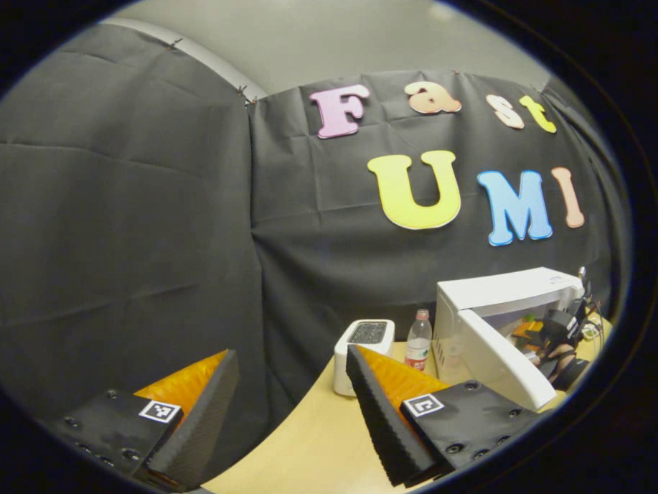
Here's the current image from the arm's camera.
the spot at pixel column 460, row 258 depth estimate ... 76.1 centimetres.
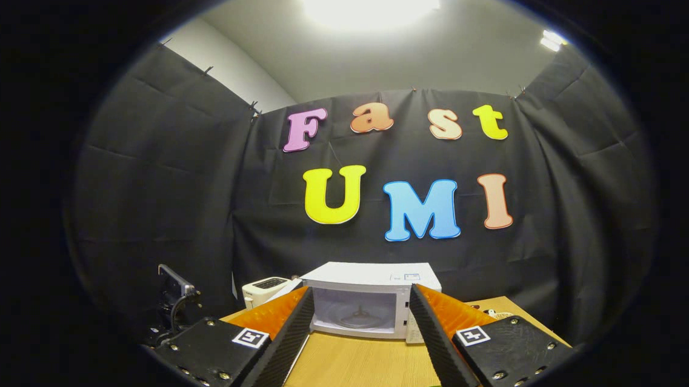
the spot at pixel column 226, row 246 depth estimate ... 94.8 centimetres.
